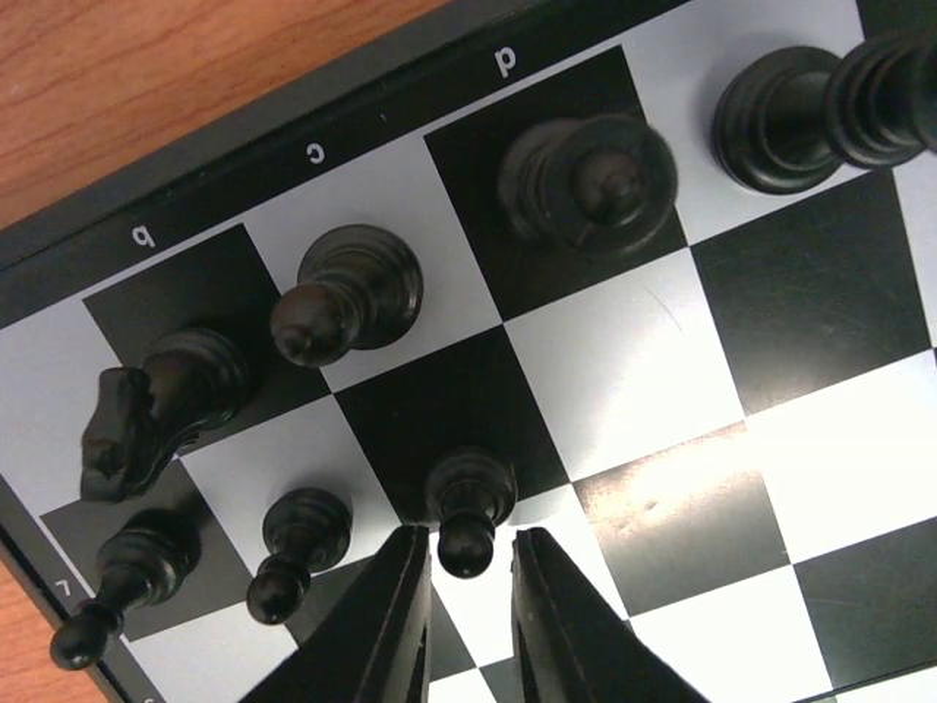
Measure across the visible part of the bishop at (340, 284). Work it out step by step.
Physical span ≈ 1.8 cm
Endpoints: (325, 235), (360, 348)
Span in pixels = √((360 − 325)² + (348 − 235)²) = 118 px
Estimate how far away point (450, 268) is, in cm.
9.2
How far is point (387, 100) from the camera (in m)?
0.09
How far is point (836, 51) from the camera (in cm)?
8.1
